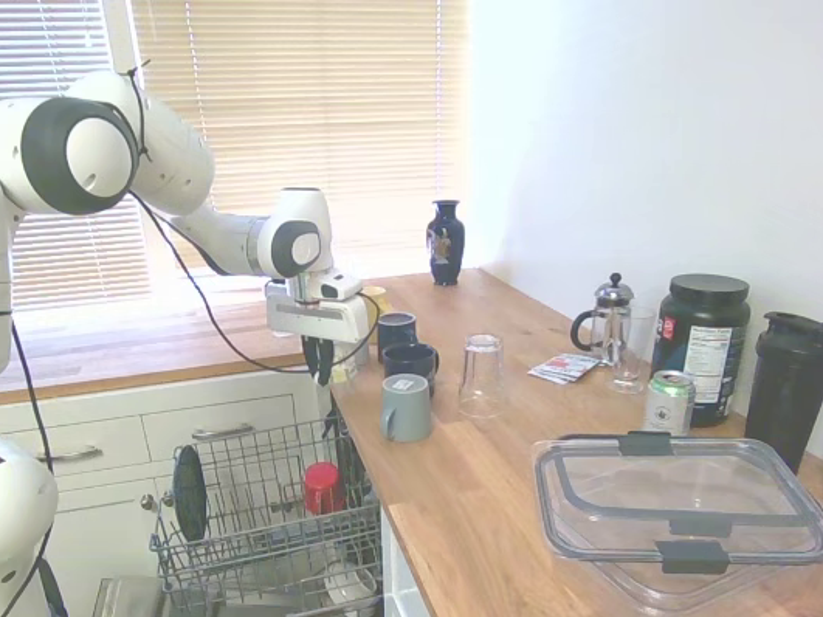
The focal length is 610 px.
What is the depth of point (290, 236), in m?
0.901
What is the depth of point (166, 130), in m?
0.672
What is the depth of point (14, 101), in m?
0.559
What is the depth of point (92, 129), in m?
0.540
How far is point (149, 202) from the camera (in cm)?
72.8
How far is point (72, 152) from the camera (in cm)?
53.0
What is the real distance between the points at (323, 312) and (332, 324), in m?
0.027
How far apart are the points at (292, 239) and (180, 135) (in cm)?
24.7
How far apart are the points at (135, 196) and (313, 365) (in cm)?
47.1
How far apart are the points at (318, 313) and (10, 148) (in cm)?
57.3
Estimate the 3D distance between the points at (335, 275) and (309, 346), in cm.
14.7
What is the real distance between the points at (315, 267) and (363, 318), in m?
0.117
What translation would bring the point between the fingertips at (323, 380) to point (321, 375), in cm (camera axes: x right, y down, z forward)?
-0.2, -0.9, -1.9
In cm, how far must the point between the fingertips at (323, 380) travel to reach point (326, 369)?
3.2
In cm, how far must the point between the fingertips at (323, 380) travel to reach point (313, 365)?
3.8
